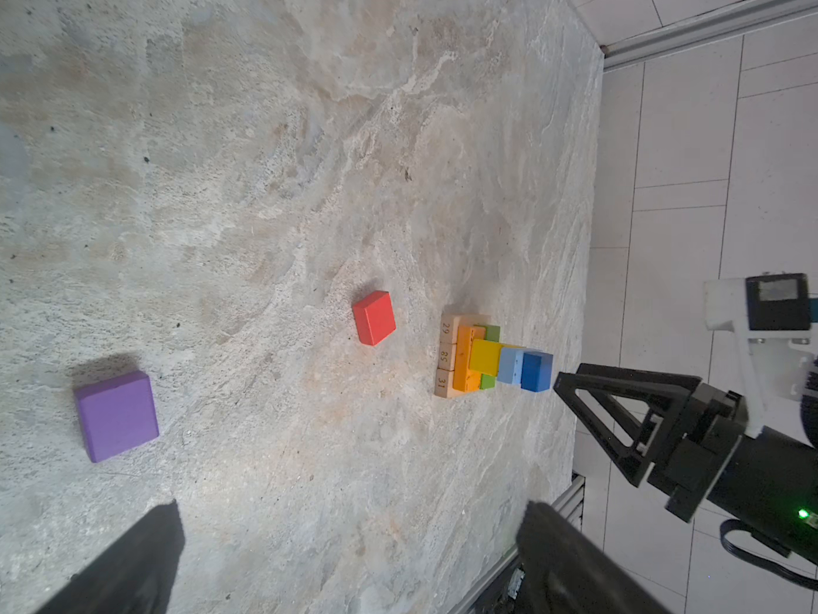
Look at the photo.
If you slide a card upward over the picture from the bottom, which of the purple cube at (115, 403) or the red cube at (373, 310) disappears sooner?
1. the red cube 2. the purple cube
2.
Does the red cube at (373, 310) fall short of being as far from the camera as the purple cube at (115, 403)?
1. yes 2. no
2.
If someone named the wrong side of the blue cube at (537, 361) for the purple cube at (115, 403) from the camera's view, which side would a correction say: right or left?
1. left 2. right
1.
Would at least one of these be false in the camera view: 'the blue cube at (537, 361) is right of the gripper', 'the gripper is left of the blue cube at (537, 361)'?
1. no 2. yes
1.
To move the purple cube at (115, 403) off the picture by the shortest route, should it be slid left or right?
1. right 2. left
2.
